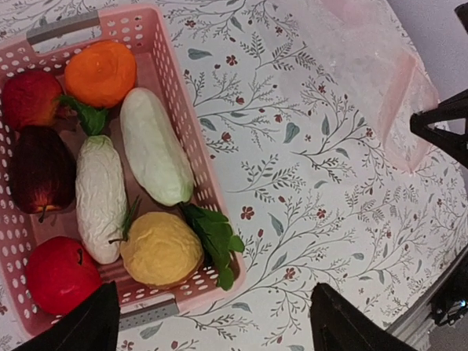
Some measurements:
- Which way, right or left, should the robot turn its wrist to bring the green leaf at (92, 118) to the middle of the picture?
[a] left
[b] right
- a
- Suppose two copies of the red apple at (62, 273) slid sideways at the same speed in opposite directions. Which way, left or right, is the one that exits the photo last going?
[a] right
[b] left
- a
